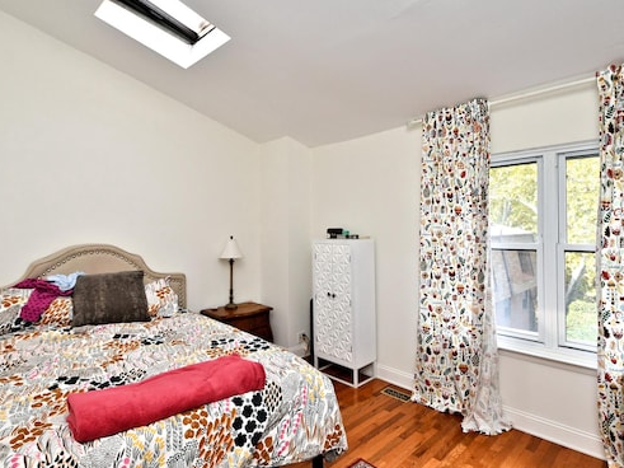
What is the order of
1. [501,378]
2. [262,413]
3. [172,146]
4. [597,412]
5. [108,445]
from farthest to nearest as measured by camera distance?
[172,146]
[501,378]
[597,412]
[262,413]
[108,445]

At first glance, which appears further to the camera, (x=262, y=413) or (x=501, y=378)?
(x=501, y=378)

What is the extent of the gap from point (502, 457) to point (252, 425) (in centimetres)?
169

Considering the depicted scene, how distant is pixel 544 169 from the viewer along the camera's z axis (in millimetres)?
2325

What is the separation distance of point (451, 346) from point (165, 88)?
335 cm

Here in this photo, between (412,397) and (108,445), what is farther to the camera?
(412,397)

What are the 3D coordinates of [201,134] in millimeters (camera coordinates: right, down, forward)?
(-1149, -1043, 3564)

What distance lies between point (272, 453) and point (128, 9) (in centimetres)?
284

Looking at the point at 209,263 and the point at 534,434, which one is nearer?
the point at 534,434

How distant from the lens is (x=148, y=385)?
136cm

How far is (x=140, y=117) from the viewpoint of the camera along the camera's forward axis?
3.16 m

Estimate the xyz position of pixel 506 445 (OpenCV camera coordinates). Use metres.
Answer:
(1.28, 1.39, 2.23)

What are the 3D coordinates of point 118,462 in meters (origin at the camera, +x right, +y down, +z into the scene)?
(-0.63, 0.75, 1.14)

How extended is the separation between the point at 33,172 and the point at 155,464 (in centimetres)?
250

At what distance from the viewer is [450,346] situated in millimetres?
2625

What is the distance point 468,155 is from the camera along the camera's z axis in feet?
8.33

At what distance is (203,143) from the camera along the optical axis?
11.7 feet

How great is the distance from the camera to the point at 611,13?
1615 millimetres

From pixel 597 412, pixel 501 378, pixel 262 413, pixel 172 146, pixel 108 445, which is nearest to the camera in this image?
pixel 108 445

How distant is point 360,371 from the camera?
336 centimetres

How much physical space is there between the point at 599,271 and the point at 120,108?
12.5 ft

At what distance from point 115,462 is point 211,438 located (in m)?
0.33

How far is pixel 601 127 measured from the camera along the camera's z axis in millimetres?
1994
